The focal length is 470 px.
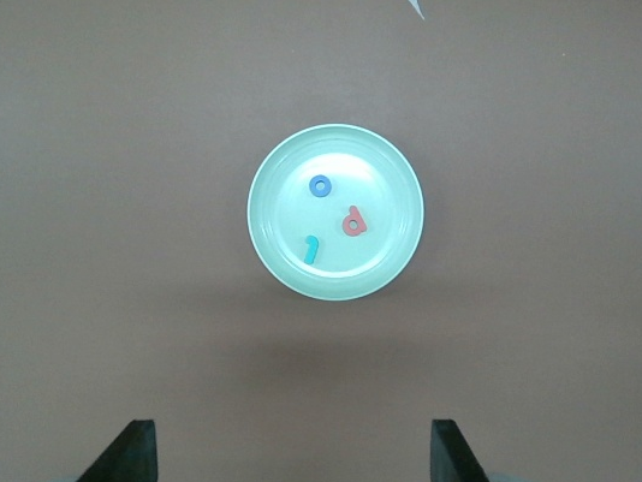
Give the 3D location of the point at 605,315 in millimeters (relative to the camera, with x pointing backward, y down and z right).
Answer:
(-554, 90, 344)

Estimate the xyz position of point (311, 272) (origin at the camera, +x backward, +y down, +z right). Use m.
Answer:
(-0.546, 0.037, -0.011)

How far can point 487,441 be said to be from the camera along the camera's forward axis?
0.575m

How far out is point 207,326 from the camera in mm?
565

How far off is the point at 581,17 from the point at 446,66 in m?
0.157

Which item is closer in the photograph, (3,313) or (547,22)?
(547,22)

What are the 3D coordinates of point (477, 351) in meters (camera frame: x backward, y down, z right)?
(-0.562, 0.135, 0.191)

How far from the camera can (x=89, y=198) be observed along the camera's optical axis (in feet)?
1.808

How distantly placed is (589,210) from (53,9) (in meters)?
0.655

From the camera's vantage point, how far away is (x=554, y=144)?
53.3cm

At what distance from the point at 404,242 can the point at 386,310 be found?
8.8 cm

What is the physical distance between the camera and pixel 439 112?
532mm

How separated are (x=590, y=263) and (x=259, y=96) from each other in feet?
1.430

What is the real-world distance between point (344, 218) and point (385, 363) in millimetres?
186

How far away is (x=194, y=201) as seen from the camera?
549mm

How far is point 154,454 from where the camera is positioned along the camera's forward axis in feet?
0.490

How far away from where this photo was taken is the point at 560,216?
543 mm

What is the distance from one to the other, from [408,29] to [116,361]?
1.718ft

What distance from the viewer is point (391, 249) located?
53.9cm

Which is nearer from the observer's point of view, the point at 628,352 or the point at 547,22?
the point at 547,22

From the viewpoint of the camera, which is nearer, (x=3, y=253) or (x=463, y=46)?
(x=463, y=46)
